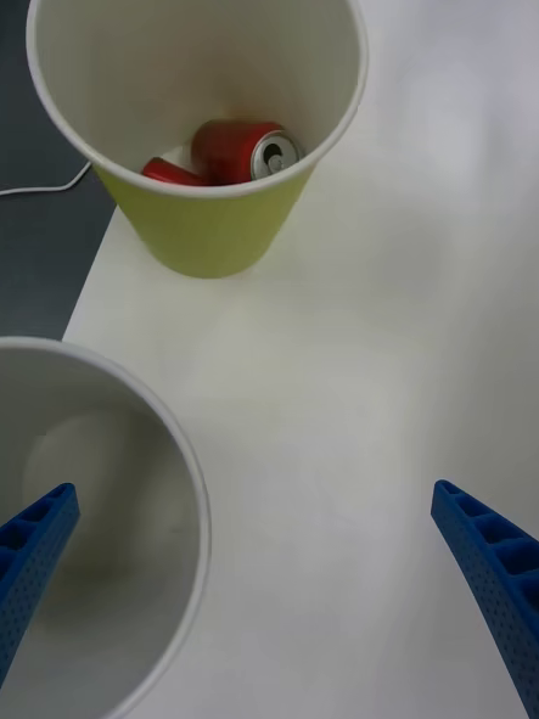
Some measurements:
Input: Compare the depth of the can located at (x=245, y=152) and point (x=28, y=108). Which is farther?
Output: point (x=28, y=108)
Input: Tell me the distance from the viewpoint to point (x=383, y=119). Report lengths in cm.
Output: 57
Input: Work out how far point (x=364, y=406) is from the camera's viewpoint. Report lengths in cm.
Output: 50
